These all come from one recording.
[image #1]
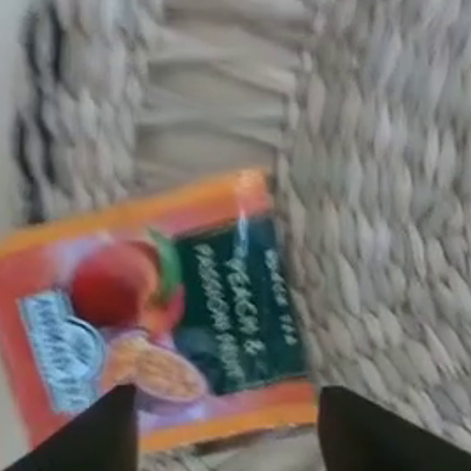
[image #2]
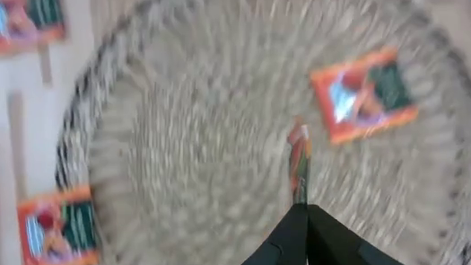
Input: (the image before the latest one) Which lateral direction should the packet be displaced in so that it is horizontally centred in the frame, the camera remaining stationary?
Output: right
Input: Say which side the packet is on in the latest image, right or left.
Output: right
